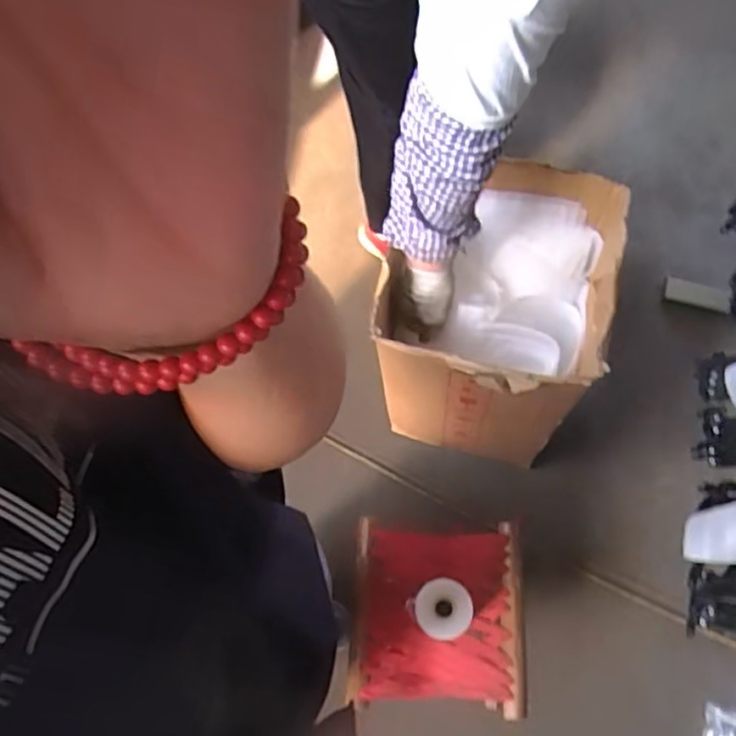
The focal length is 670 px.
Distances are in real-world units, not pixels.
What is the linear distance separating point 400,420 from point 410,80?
69.4cm

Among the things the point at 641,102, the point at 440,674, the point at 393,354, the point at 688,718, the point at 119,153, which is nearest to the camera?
the point at 119,153

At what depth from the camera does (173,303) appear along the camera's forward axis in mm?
94

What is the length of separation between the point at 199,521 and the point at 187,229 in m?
0.218

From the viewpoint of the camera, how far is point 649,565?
1.303m

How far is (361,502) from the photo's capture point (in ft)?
4.282

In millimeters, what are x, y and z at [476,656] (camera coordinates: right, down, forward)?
(161, 430, 1005)

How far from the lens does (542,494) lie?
47.95 inches

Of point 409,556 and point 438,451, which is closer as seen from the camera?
point 409,556

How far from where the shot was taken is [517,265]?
104.5 cm

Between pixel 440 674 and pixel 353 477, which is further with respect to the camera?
pixel 353 477

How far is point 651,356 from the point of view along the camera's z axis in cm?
135.4

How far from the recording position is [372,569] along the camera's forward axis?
1.036 metres

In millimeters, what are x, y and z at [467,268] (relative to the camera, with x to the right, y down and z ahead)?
(147, -147, 996)

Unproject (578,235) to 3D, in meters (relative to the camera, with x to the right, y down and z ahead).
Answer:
(0.309, -0.195, 0.990)

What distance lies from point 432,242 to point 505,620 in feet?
1.907

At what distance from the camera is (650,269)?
140.8 cm

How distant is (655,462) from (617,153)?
0.776 metres

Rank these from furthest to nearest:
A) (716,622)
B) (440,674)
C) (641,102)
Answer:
(641,102), (440,674), (716,622)

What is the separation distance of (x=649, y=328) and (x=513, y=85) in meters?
0.886

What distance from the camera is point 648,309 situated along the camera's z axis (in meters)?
1.395

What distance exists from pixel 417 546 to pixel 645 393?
59.5 centimetres

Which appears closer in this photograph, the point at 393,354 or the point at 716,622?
the point at 716,622
